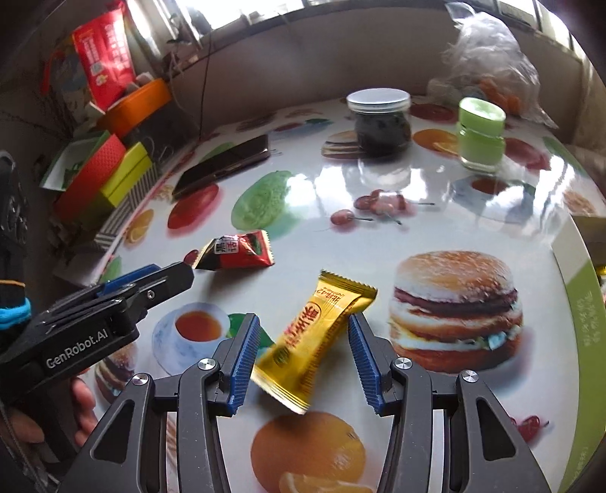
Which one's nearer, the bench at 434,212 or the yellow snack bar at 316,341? The yellow snack bar.
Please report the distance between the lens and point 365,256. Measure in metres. Around 0.158 metres.
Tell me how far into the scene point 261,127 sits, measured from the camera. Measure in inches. Around 15.1 inches.
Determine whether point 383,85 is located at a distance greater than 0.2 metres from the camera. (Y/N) Y.
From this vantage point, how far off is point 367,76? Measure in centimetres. Around 35.4 centimetres.
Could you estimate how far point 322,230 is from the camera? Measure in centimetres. Around 18.3 centimetres.
